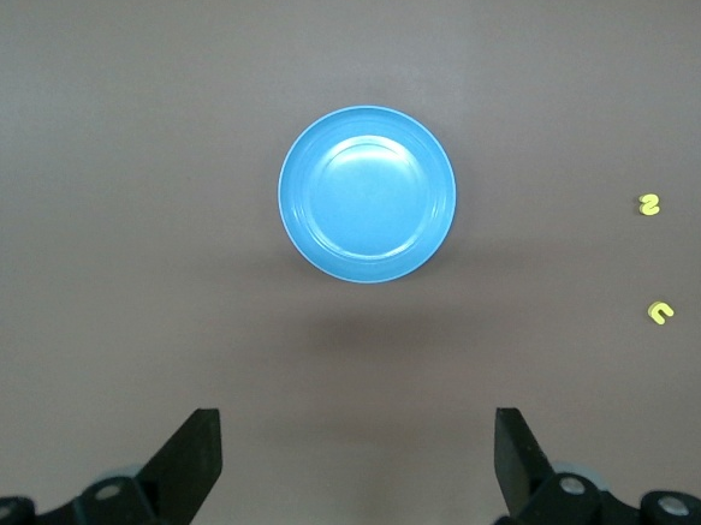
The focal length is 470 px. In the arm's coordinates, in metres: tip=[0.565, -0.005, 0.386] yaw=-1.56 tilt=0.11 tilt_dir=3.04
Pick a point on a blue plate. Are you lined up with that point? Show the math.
Blue plate: at (367, 195)
Where the gripper would land: (383, 230)
Offset right in the picture ≈ -0.018 m
Offset up in the picture ≈ 0.041 m
Picture right, in the arm's axes = (cos(yaw), sin(yaw)) = (cos(-1.56), sin(-1.56)) = (0.011, -1.000)
Picture up, in the arm's axes = (-sin(yaw), cos(yaw)) = (1.000, 0.011)
Move = offset right × picture right + offset up × picture up = -0.018 × (0.011, -1.000) + 0.041 × (1.000, 0.011) = (0.041, 0.018) m
New position = tip + move = (0.565, -0.005) + (0.041, 0.018) = (0.606, 0.013) m
Distance to move = √(0.041² + 0.018²) = 0.045 m
Lined up (within 0.02 m)? 0.045 ≥ 0.02, so no
